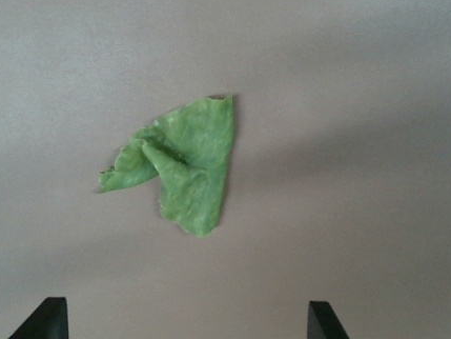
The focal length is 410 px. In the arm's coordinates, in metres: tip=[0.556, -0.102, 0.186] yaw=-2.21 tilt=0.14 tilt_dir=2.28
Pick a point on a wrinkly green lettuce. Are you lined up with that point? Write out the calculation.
Wrinkly green lettuce: pixel (186, 145)
Spot straight below the gripper: (208, 194)
Offset right in the image ≈ -0.016 m
Offset up in the image ≈ 0.042 m
Image right, in the arm's axes = (cos(yaw), sin(yaw)) = (cos(-2.21), sin(-2.21)) = (-0.597, -0.803)
Image up, in the arm's axes = (-sin(yaw), cos(yaw)) = (0.803, -0.597)
Move = offset right × image right + offset up × image up = -0.016 × (-0.597, -0.803) + 0.042 × (0.803, -0.597) = (0.043, -0.012) m
New position = tip + move = (0.556, -0.102) + (0.043, -0.012) = (0.599, -0.114) m
Distance to move = √(0.043² + (-0.012)²) = 0.045 m
Lined up (within 0.02 m)? 0.045 ≥ 0.02, so no
